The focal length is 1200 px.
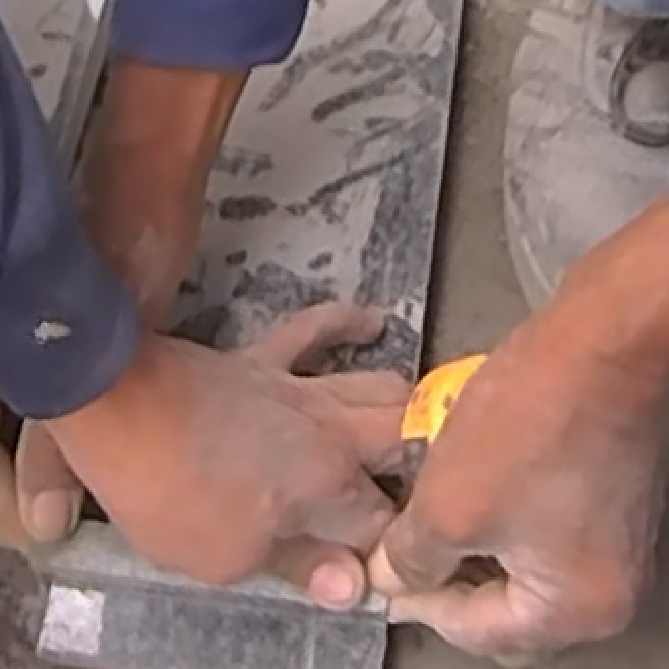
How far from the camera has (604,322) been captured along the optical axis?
34.0cm

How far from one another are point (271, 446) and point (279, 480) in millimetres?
11

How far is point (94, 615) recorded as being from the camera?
1.382 ft

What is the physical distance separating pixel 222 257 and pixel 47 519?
130 millimetres

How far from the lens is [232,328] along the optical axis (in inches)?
18.48

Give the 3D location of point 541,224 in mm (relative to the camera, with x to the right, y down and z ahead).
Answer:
(81, -43, 474)

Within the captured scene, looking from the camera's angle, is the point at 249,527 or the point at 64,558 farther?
the point at 64,558

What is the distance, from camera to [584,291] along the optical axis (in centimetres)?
34.6

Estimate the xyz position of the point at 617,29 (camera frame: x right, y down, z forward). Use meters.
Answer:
(0.111, -0.120, 0.475)

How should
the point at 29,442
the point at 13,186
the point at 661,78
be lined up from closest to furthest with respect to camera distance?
the point at 13,186 → the point at 29,442 → the point at 661,78

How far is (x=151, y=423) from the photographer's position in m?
0.356

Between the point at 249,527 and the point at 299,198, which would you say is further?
the point at 299,198

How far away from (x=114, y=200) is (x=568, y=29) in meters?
0.203

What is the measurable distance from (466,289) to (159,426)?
0.613 ft

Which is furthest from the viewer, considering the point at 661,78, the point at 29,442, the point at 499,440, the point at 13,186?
the point at 661,78

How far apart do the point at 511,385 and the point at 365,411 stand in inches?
2.93

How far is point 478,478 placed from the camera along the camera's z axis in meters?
0.350

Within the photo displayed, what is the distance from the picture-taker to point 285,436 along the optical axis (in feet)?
1.256

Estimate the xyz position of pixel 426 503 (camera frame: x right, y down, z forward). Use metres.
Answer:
(0.027, 0.050, 0.359)

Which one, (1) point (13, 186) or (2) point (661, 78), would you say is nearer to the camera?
(1) point (13, 186)

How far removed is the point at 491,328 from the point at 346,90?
0.120 meters

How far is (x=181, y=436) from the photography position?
0.360m

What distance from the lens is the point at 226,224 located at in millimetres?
489
